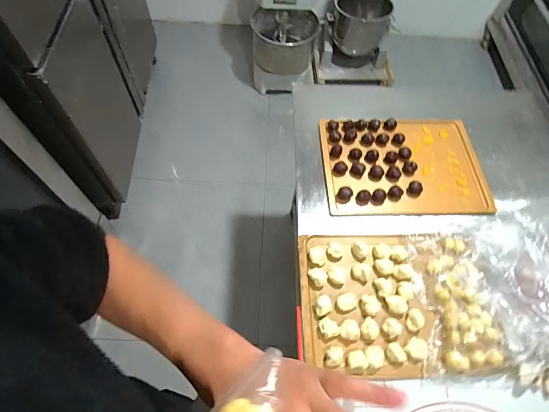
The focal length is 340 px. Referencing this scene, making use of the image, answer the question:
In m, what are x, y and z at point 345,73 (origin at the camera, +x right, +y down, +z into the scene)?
(0.417, -0.779, 1.985)

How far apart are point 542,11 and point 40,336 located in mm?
2827

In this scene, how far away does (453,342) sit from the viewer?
2.284 ft

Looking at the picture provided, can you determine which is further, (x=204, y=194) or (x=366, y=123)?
(x=204, y=194)

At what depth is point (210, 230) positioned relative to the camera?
162.5 centimetres

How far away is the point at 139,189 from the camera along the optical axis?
172.1 cm

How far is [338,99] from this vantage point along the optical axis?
3.275 feet

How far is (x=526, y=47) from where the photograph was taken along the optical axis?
219.4cm

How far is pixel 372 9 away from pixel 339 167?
1.191m

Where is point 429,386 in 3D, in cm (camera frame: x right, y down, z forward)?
(30.9, 36.0, 67.5)

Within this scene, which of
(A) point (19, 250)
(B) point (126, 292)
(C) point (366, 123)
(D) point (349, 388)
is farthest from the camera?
(C) point (366, 123)

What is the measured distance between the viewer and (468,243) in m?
0.798

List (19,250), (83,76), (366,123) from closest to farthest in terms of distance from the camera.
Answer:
1. (19,250)
2. (366,123)
3. (83,76)

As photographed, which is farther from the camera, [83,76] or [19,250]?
[83,76]

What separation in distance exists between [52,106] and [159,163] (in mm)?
852

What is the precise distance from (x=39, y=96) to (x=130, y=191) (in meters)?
0.728

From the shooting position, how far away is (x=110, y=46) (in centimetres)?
155.2

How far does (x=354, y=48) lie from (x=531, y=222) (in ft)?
4.642

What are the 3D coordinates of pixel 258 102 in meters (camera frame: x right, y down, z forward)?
(-0.099, -0.619, 2.018)

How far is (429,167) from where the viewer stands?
907 mm

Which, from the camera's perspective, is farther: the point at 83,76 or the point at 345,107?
the point at 83,76

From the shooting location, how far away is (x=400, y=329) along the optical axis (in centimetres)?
69.7

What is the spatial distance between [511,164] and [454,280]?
493 mm
